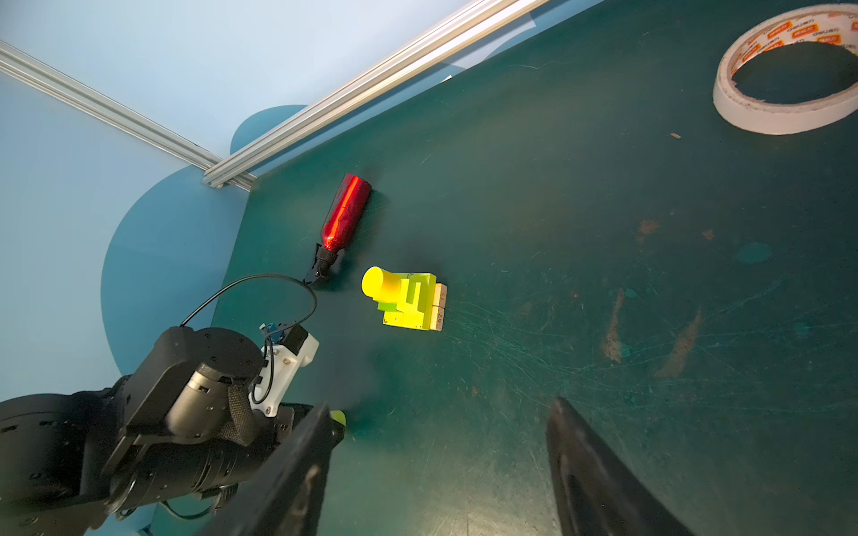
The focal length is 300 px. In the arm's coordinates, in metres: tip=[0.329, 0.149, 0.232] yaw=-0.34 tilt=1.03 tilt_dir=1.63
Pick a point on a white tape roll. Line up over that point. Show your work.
White tape roll: at (784, 69)
Where the gripper would land: (567, 406)
Error right in the picture ≈ 0.218 m
Error up in the picture ≈ 0.234 m
Picture right, in the arm's axes = (cos(yaw), sin(yaw)) = (cos(-0.34), sin(-0.34)) = (0.943, -0.333)
Picture up, in the arm's axes = (-sin(yaw), cos(yaw)) = (0.333, 0.943)
Move = error right × picture right + error up × picture up = 0.218 × (0.943, -0.333) + 0.234 × (0.333, 0.943) = (0.283, 0.148) m
Target = tip + move = (0.329, 0.149) + (0.283, 0.148) = (0.612, 0.297) m
Length of the move = √(0.283² + 0.148²) = 0.319 m
Lined up before moving (within 0.02 m)? 0.319 ≥ 0.02, so no
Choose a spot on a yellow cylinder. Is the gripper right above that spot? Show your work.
Yellow cylinder: at (380, 282)
Where the gripper would land: (567, 406)
Error right in the picture ≈ -0.147 m
Error up in the picture ≈ 0.109 m
Picture right, in the arm's axes = (cos(yaw), sin(yaw)) = (cos(-0.34), sin(-0.34)) = (0.943, -0.333)
Picture up, in the arm's axes = (-sin(yaw), cos(yaw)) = (0.333, 0.943)
Move = error right × picture right + error up × picture up = -0.147 × (0.943, -0.333) + 0.109 × (0.333, 0.943) = (-0.102, 0.152) m
Target = tip + move = (0.329, 0.149) + (-0.102, 0.152) = (0.227, 0.301) m
Length of the move = √((-0.102)² + 0.152²) = 0.183 m
Lined up (within 0.02 m)? 0.183 ≥ 0.02, so no
